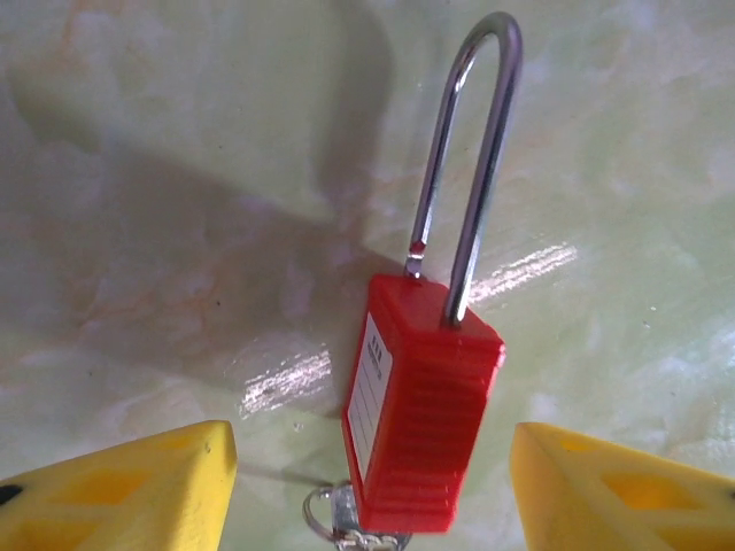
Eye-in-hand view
> how much to nudge the hand left or right for the red padlock at <419, 402>
Tell me briefly.
Looks like 0.9 cm right.
> What's the gripper-frame vertical offset between the gripper's line and the red padlock at <419, 402>? Answer in a sentence.
Jog 1.0 cm up.
